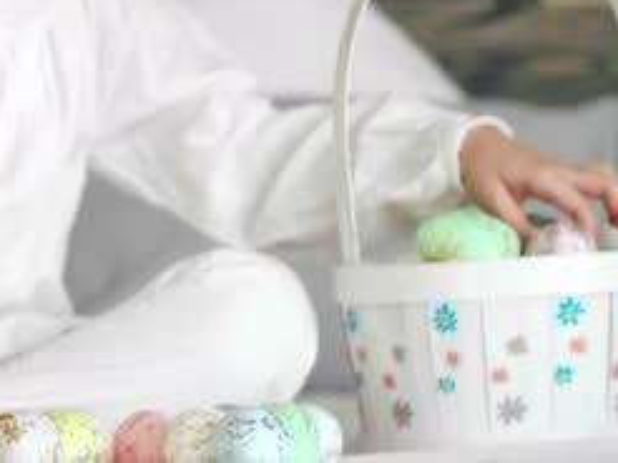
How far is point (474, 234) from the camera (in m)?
1.915
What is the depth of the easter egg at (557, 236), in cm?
192.0
